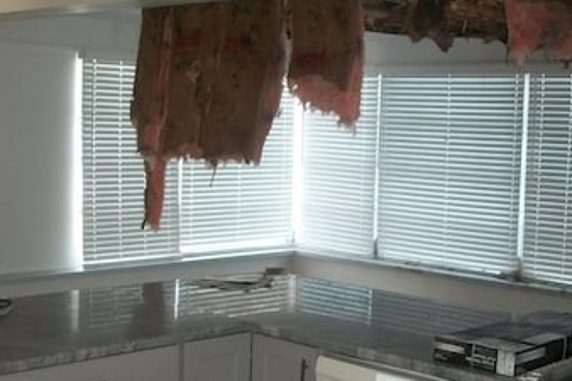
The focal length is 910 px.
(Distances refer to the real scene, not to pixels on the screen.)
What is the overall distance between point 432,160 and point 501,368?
3876 millimetres

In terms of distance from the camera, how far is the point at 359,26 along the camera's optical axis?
327cm

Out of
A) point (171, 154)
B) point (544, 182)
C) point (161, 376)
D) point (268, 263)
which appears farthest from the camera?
point (268, 263)

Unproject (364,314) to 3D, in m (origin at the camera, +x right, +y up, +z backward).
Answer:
(0.30, -0.48, -3.48)

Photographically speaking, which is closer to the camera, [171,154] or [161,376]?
[161,376]

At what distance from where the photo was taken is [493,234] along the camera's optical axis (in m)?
6.07

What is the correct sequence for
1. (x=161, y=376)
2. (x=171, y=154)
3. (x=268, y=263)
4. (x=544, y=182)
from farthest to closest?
(x=268, y=263), (x=544, y=182), (x=171, y=154), (x=161, y=376)

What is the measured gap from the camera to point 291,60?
3.38 m

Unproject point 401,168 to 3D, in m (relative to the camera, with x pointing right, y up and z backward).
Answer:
(0.85, 0.16, -6.62)

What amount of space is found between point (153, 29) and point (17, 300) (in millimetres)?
1256

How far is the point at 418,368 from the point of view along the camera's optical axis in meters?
2.79

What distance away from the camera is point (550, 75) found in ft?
18.8

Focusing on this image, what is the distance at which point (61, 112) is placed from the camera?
19.3 ft

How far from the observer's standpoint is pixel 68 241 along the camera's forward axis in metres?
6.00

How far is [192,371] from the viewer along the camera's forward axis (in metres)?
3.16

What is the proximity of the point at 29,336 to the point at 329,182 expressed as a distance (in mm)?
4355

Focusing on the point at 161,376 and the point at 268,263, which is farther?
the point at 268,263

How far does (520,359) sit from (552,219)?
3.27 meters

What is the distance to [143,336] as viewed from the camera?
10.0 ft

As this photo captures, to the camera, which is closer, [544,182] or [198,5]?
[198,5]

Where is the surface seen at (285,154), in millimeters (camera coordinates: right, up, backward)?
(-5, 285, -7287)

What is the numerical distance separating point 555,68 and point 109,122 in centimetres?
293

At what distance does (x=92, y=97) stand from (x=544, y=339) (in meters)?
3.98
